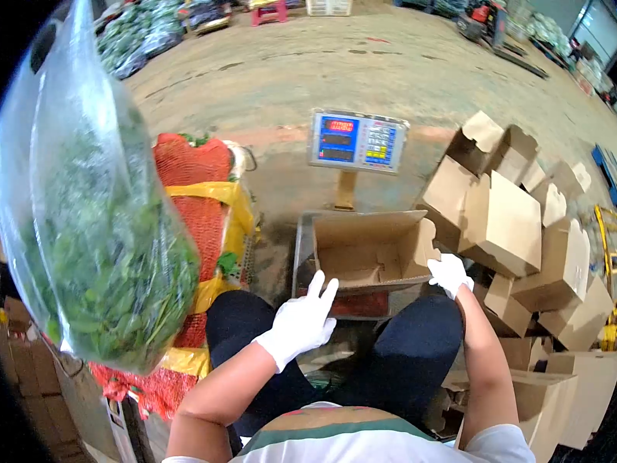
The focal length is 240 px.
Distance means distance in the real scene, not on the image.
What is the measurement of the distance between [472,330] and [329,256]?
448 mm

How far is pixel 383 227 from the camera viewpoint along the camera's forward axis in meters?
0.582

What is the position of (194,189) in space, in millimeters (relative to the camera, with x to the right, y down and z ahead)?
(-234, -86, 440)

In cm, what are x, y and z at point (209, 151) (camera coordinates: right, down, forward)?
(-22.0, -17.3, 46.4)

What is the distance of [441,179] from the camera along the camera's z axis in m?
0.696

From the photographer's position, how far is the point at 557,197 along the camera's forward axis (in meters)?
0.521

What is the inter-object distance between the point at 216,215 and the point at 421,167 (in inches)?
31.59

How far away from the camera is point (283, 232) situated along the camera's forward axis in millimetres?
821

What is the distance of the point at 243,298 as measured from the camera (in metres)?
0.379

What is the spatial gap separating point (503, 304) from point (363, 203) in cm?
61.2

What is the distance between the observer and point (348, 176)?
2.389ft

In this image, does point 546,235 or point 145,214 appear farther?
point 546,235

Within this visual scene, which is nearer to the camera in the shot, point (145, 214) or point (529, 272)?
point (145, 214)

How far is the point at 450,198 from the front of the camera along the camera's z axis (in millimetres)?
670

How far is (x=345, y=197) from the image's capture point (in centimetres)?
76.9

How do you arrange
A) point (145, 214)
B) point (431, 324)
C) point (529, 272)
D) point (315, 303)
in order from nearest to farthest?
1. point (145, 214)
2. point (315, 303)
3. point (431, 324)
4. point (529, 272)

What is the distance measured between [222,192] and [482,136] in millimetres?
854

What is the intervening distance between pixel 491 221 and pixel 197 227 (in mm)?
693

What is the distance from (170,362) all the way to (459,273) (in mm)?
613

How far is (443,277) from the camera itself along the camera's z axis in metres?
0.399

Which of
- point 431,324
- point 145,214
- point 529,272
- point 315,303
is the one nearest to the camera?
point 145,214

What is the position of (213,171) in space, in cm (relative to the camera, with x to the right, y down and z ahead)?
(-20.3, -12.5, 45.9)
